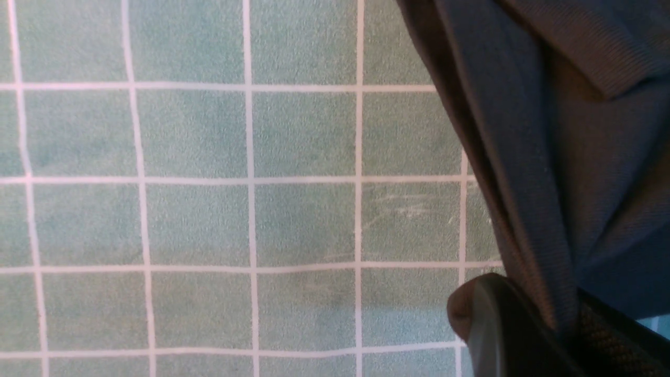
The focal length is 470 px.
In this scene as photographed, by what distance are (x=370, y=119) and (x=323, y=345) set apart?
10.7cm

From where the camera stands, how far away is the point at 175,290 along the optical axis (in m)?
0.215

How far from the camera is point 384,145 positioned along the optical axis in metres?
0.208

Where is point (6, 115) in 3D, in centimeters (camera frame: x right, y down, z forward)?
(-13.9, -3.3, 20.0)

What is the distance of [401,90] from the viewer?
20.4 centimetres

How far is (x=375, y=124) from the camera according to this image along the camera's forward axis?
20.6 centimetres

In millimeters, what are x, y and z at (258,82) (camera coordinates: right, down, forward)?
(-34, -48, 201)

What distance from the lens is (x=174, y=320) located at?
218 millimetres

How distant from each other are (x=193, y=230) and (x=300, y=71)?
84 millimetres

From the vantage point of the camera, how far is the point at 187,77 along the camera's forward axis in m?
0.200

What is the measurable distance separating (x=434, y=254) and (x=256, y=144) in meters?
0.094

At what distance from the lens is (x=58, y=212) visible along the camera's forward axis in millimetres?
208

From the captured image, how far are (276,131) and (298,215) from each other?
3.9cm

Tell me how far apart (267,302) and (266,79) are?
10.0cm

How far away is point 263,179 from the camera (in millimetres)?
208

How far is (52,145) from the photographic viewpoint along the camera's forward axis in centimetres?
20.3

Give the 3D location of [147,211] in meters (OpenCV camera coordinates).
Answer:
(-0.084, 0.007, 0.209)

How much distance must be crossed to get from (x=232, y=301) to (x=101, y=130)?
9.4 cm
